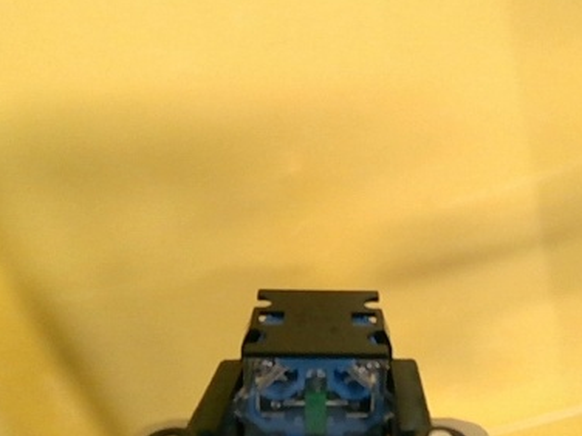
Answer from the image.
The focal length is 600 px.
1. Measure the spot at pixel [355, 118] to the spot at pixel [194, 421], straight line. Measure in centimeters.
10 centimeters
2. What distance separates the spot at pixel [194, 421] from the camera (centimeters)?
13 centimeters
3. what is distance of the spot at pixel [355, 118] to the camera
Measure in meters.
0.19 meters
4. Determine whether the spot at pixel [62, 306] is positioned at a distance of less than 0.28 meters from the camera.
yes
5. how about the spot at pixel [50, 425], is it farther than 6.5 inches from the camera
yes
